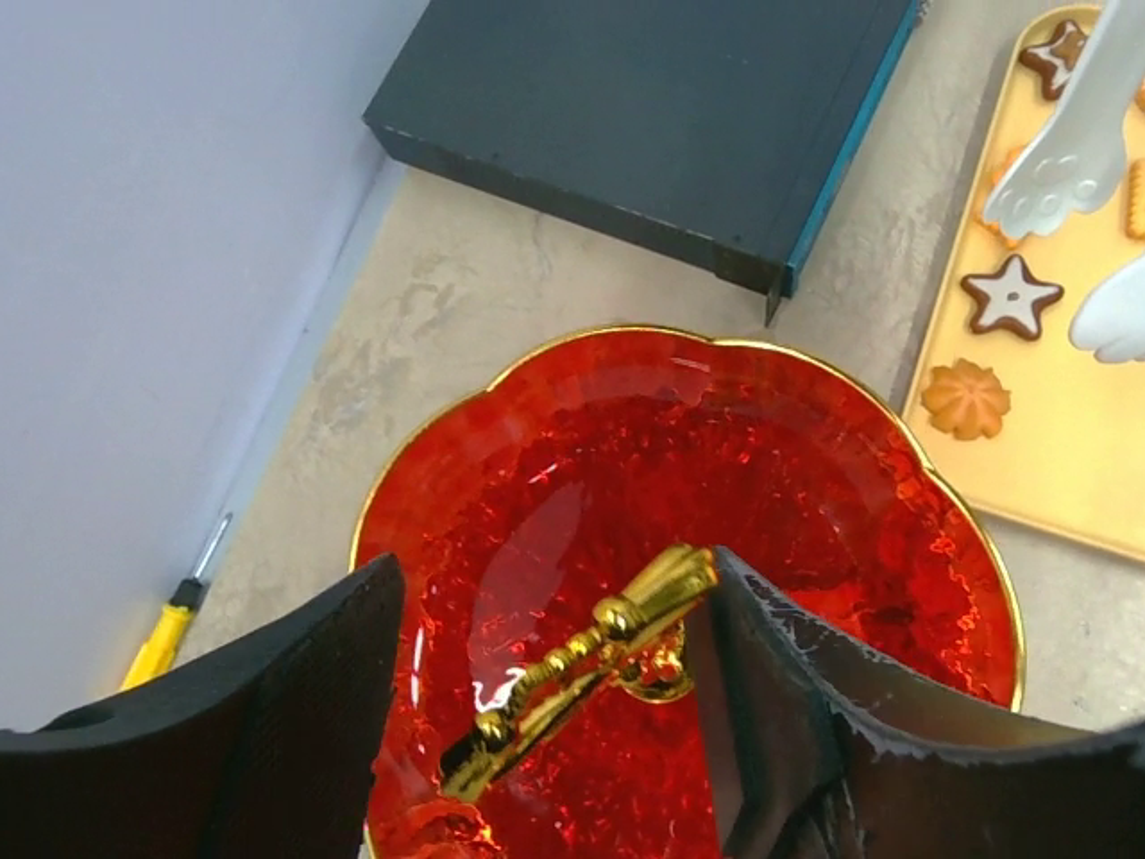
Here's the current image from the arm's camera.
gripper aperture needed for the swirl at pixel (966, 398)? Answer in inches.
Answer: roughly 1.6 inches
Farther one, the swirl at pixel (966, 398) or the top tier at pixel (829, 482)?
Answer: That's the swirl.
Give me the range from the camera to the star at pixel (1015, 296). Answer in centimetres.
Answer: Roughly 41.0 centimetres from the viewpoint.
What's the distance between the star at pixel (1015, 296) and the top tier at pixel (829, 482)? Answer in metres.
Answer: ~0.295 metres
